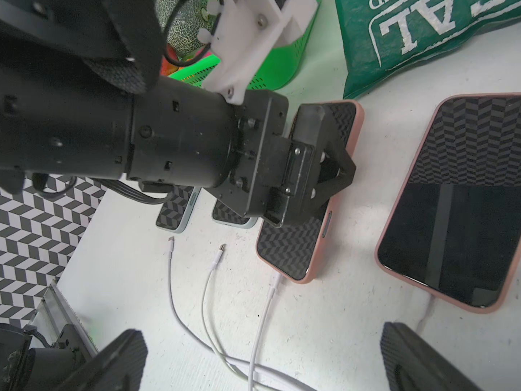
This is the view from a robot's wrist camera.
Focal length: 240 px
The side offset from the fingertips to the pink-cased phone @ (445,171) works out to 15.0 centimeters right.
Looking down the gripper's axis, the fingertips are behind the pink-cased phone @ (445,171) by 10.4 centimeters.
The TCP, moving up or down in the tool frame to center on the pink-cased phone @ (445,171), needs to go 2.3 centimeters up.
